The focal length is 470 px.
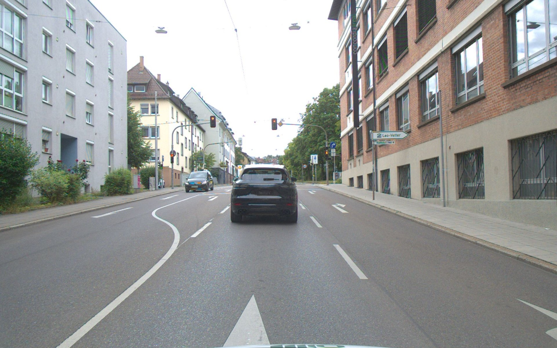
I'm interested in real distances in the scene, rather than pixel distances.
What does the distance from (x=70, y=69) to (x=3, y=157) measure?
13856 mm

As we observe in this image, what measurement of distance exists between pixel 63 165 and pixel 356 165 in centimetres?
2142

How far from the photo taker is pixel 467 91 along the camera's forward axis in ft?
53.8

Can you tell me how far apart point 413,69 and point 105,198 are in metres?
19.6

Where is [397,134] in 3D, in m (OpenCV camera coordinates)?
(5.51, -1.70, 22.62)

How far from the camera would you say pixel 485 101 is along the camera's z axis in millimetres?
14602

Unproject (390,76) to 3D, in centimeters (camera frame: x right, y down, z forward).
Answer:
(595, -505, 2607)

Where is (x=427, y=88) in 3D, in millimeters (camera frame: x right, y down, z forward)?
(6502, -3549, 21153)

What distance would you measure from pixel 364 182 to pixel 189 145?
4756 centimetres

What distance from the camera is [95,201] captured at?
85.3 ft

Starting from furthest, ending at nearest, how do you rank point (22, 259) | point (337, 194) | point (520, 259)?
point (337, 194) → point (22, 259) → point (520, 259)

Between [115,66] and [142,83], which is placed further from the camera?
[142,83]

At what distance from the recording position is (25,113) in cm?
2479

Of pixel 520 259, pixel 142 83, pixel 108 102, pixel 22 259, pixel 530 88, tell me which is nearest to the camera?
pixel 520 259

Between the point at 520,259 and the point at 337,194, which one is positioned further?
the point at 337,194

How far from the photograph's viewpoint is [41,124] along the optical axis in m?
26.1

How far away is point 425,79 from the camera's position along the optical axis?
20.5 meters

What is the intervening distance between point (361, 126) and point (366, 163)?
129 inches

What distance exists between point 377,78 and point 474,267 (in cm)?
2291

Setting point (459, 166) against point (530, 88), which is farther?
point (459, 166)

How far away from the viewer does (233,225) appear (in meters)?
13.2

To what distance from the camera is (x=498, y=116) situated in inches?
542

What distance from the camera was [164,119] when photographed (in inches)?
2427
